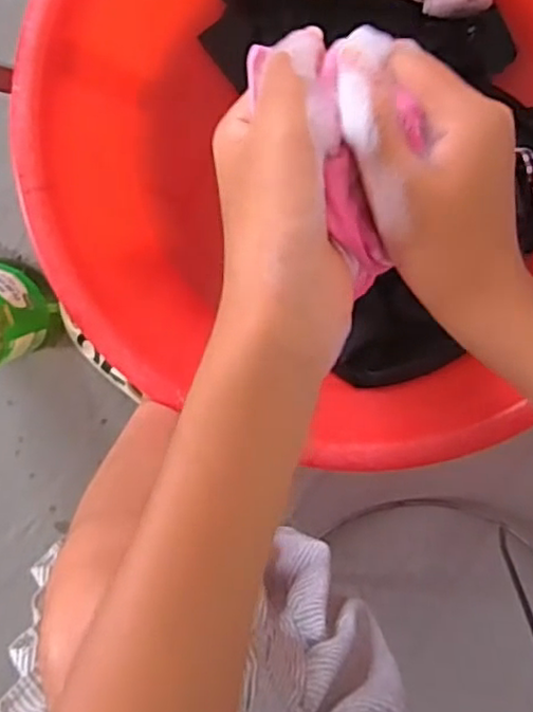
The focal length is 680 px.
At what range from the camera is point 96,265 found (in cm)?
61.6

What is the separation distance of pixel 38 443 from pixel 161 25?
49.3cm

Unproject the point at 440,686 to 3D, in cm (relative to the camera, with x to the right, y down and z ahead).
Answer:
(19.6, 36.0, 81.8)

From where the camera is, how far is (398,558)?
2.689ft

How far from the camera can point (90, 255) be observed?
0.61 meters

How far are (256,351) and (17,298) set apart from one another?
0.51m

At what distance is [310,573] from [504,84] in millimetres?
517

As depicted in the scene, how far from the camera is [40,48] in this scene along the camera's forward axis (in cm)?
54.7

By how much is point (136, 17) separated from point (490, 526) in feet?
2.17

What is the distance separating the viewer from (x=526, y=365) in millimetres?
256

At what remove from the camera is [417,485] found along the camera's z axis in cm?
80.2

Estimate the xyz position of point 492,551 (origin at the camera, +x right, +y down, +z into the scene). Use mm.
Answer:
(256, 214, 804)

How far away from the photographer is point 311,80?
0.23m

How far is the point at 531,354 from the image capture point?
25.4 cm

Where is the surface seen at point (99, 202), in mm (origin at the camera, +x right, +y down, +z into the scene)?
(-161, -151, 645)

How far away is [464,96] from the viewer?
22.9 centimetres
